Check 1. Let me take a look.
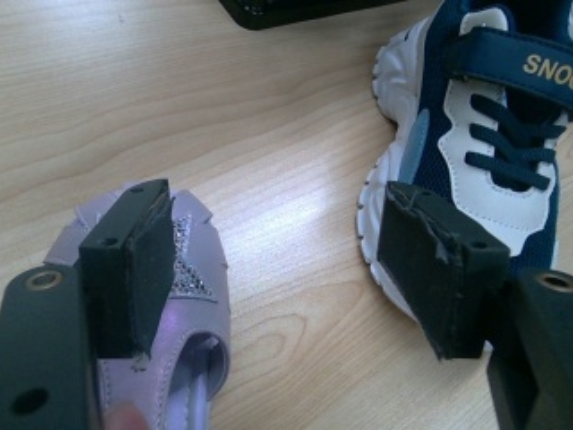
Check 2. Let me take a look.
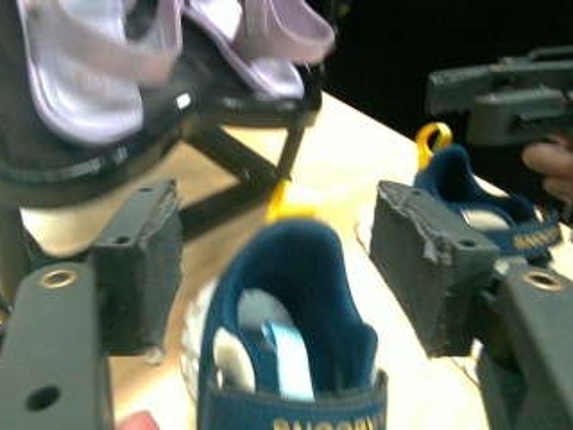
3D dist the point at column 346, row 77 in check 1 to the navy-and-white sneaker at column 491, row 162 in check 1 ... 5.0 inches.
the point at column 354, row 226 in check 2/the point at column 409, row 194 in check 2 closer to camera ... The point at column 409, row 194 in check 2.
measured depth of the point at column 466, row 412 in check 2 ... 10.1 inches.
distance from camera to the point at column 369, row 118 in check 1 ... 10.2 inches.
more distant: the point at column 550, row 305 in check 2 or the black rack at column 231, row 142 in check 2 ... The black rack at column 231, row 142 in check 2.
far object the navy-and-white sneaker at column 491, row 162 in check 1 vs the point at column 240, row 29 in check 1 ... The point at column 240, row 29 in check 1.
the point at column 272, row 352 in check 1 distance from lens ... 6.6 inches.
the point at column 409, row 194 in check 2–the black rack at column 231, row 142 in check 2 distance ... 13.0 inches.
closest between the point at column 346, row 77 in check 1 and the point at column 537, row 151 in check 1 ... The point at column 537, row 151 in check 1.
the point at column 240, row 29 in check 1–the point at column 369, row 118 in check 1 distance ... 4.2 inches.
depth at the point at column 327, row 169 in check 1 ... 8.9 inches.
